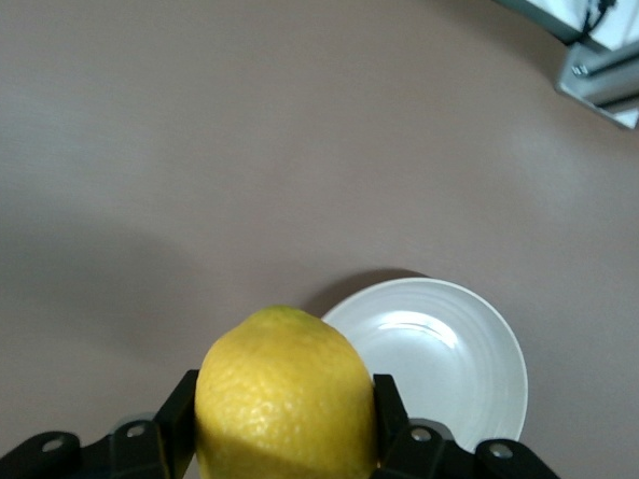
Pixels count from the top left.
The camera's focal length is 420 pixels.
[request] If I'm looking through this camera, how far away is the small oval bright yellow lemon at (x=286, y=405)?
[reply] approx. 0.125m
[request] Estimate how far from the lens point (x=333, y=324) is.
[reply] approx. 0.308m
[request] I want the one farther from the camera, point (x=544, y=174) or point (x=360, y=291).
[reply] point (x=544, y=174)
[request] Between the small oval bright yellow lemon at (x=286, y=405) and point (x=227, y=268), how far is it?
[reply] approx. 0.191m
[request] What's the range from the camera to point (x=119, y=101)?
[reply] approx. 0.285m
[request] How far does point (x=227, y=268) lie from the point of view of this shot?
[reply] approx. 0.305m
